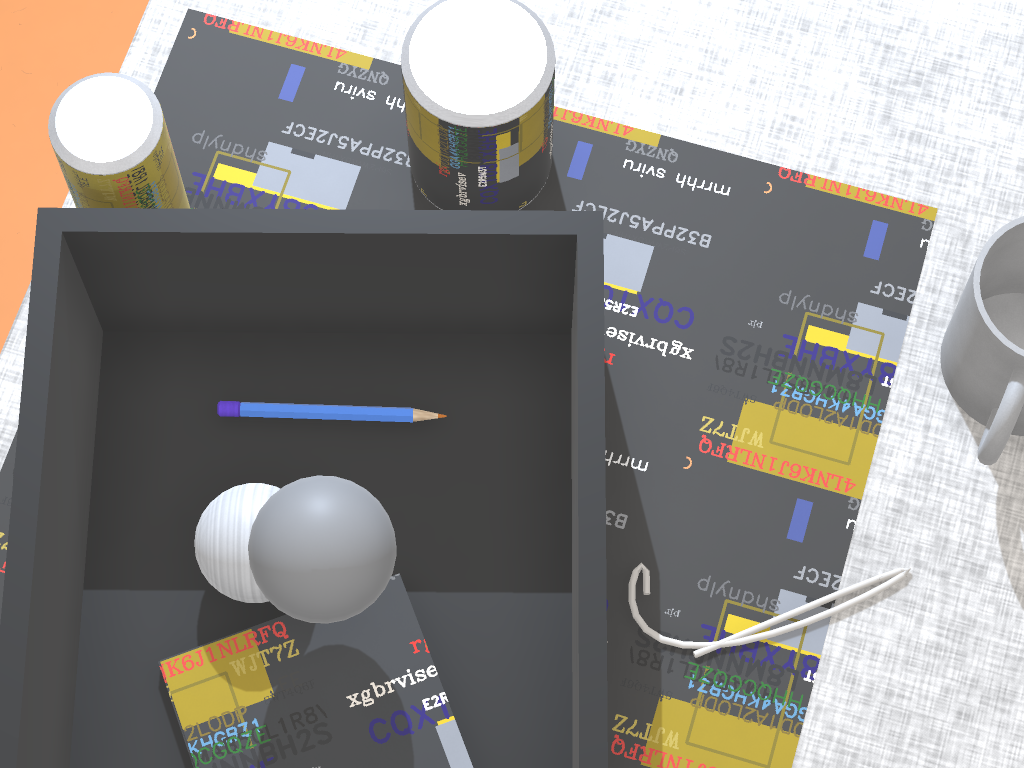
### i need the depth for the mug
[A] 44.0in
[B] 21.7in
[A]

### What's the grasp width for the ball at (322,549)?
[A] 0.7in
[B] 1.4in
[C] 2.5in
[C]

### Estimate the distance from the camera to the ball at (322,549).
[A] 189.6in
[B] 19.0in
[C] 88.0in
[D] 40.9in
[D]

